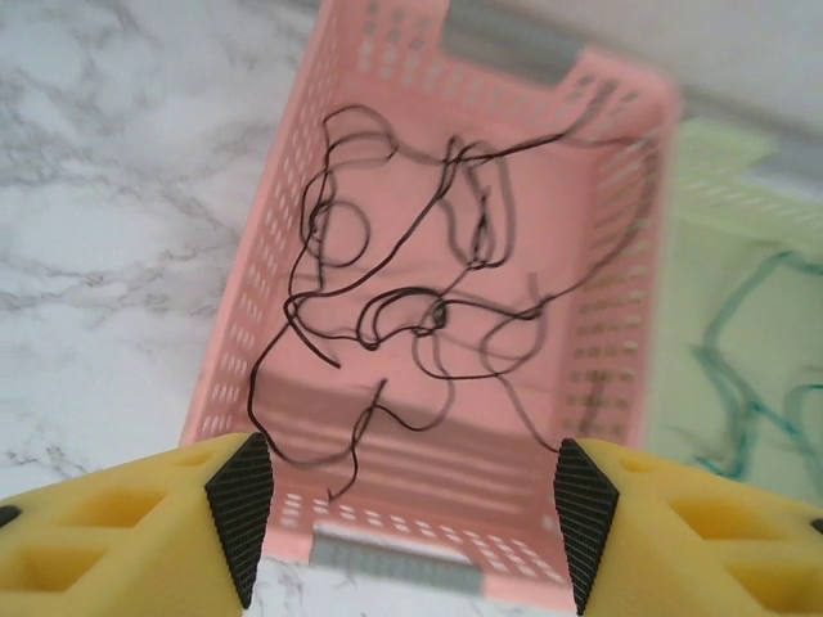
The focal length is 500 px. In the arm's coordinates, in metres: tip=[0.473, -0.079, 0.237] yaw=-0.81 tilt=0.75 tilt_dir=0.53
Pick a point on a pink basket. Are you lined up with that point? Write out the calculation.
Pink basket: pixel (464, 487)
Going straight down, the gripper lands at: (342, 433)
Offset right in the image ≈ 0.076 m
Offset up in the image ≈ -0.032 m
Image right, in the arm's axes = (cos(yaw), sin(yaw)) = (cos(-0.81), sin(-0.81)) = (0.689, -0.724)
Image up, in the arm's axes = (-sin(yaw), cos(yaw)) = (0.724, 0.689)
Move = offset right · image right + offset up · image up = 0.076 · (0.689, -0.724) + (-0.032) · (0.724, 0.689) = (0.029, -0.077) m
New position = tip + move = (0.473, -0.079) + (0.029, -0.077) = (0.502, -0.156) m
Length of the move = √(0.029² + (-0.077)²) = 0.082 m
Lined up (within 0.02 m)? 0.082 ≥ 0.02, so no
